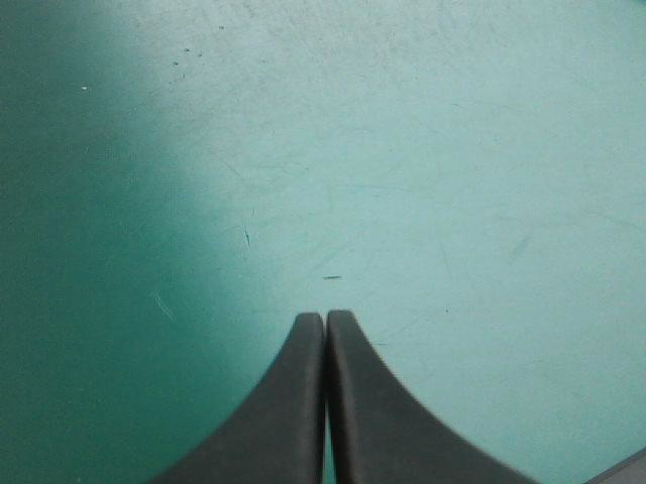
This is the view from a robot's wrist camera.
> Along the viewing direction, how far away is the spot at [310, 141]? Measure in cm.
roughly 28.6 centimetres
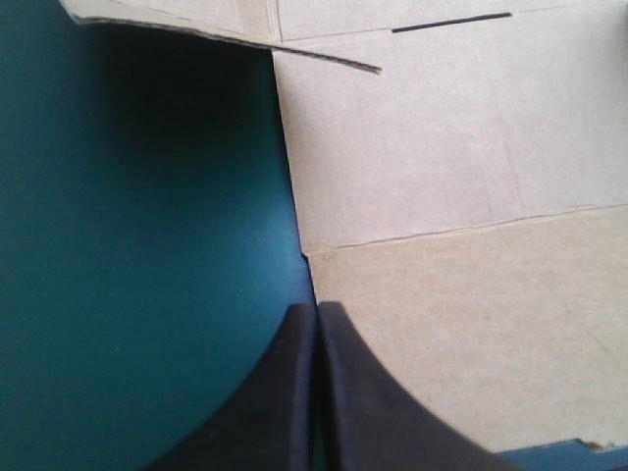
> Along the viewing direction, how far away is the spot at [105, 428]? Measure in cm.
roughly 18.8 centimetres
